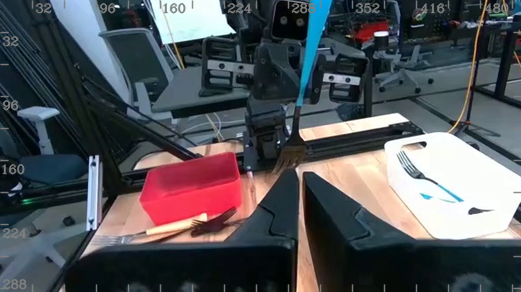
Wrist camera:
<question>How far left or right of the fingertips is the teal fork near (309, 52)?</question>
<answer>right 0.5 inches</answer>
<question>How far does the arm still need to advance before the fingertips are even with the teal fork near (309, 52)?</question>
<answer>5.4 inches</answer>
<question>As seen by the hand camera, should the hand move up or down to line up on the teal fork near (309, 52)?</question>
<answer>up</answer>
